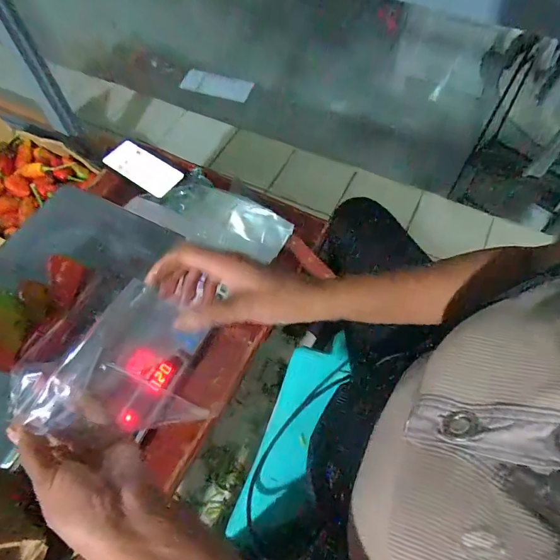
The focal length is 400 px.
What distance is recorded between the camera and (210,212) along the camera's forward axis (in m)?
0.70

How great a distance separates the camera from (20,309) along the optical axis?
0.49 metres

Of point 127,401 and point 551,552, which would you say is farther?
point 127,401

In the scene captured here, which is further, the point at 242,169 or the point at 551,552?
the point at 242,169

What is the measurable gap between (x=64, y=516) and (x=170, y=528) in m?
0.07

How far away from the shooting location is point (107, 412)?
0.50m

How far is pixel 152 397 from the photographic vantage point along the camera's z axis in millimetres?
526

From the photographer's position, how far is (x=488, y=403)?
229 mm

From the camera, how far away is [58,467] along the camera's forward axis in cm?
27.8

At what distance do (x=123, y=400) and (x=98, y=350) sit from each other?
0.234ft

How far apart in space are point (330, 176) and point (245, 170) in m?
0.24

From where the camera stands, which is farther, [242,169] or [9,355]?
[242,169]

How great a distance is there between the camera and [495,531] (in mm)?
186

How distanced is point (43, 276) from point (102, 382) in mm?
155

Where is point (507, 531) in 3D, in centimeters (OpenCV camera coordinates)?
(10.4, 11.5, 18.3)

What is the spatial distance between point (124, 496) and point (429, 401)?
0.21m

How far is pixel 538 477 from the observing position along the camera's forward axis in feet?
0.64

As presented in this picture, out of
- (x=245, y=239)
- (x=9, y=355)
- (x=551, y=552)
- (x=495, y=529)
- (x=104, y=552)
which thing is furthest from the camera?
(x=245, y=239)

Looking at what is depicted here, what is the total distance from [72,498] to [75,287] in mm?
307

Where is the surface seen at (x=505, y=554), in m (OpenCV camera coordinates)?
(0.100, 0.122, 0.178)

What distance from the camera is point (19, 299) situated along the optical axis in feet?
1.61

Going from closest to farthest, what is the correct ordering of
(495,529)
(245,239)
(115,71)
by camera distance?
(495,529)
(245,239)
(115,71)

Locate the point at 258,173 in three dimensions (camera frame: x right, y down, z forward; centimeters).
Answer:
(-6.3, -30.6, 115.5)
